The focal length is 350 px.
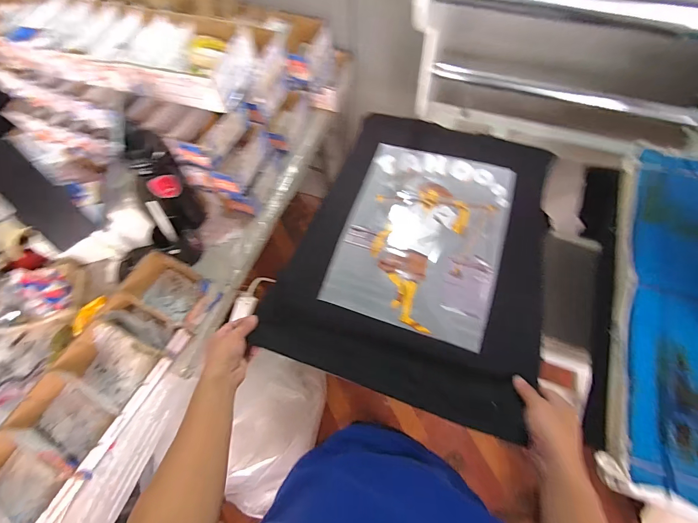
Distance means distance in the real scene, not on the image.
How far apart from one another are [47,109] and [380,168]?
0.84 meters

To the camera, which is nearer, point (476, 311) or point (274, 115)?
point (476, 311)

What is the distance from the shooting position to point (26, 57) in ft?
2.34

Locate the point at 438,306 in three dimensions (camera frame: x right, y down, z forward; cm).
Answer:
(15.8, 8.0, 60.7)

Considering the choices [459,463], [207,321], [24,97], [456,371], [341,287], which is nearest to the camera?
[456,371]

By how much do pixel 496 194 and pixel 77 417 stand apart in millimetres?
926

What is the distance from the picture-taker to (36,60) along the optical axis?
2.364 feet

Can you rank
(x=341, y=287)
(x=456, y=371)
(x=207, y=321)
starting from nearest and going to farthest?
(x=456, y=371) < (x=341, y=287) < (x=207, y=321)

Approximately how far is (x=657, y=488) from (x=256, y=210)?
2.814 ft

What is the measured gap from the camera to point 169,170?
731 mm

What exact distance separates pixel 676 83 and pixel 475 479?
1.29 metres

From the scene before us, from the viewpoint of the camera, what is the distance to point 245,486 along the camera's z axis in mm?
940

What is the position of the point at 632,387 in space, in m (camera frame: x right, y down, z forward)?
(0.412, 0.183, 0.502)

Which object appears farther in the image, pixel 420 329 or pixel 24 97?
pixel 24 97

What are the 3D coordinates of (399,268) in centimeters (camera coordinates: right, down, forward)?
(9.4, 1.3, 64.1)

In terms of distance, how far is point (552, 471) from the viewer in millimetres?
417

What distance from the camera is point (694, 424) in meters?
0.47

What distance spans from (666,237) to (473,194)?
31.8 cm

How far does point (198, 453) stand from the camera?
17.03 inches

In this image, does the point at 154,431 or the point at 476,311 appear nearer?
the point at 476,311

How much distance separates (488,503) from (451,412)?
94.2 cm

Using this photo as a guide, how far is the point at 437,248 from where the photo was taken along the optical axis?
652 mm

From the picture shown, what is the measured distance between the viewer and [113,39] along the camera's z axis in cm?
70.3
